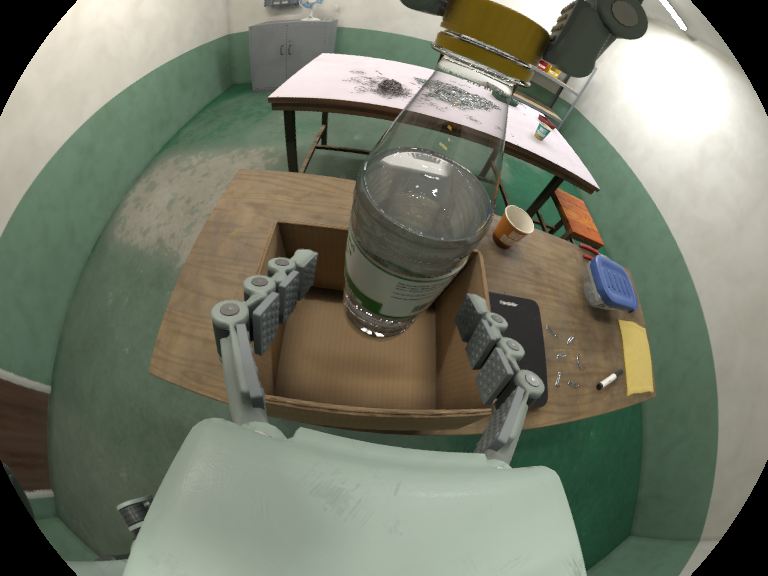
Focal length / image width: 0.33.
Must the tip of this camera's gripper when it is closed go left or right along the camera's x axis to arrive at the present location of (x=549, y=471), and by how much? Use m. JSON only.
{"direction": "right", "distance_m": 0.035}

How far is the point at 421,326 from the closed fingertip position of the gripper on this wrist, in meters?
0.27

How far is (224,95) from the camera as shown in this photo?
2.09m

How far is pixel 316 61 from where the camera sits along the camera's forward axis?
98.2 centimetres

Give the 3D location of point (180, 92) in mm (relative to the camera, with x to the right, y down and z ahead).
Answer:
(-2094, -2011, 1430)

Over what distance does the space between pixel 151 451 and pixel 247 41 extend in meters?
4.06

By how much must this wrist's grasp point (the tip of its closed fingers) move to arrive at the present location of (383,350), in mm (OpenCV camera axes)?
(-4, 92, 232)

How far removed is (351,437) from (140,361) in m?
1.17

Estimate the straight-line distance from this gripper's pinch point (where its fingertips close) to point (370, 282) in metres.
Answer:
0.03

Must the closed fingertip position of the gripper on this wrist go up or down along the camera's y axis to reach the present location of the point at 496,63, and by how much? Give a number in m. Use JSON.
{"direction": "up", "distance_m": 0.062}

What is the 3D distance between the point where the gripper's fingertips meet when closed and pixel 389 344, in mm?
253

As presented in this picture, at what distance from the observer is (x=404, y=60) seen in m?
2.18

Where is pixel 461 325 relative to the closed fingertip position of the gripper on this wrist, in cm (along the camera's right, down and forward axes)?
(4.5, 1.9, 0.3)

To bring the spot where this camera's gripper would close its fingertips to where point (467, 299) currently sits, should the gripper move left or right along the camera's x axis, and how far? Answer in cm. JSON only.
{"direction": "right", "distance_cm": 4.9}

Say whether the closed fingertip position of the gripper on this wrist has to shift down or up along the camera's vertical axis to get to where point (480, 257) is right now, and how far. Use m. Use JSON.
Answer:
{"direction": "up", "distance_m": 0.042}

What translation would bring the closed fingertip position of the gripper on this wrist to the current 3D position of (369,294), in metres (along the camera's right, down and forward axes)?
(-0.011, -0.001, -0.013)

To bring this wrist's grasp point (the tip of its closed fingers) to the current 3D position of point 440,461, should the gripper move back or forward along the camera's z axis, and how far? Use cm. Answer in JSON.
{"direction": "back", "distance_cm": 10.6}

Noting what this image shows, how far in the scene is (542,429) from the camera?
1.08 metres

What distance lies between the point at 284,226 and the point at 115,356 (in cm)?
155.1

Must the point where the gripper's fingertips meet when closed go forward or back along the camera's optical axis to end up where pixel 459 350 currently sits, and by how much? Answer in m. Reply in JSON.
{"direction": "forward", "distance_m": 0.163}
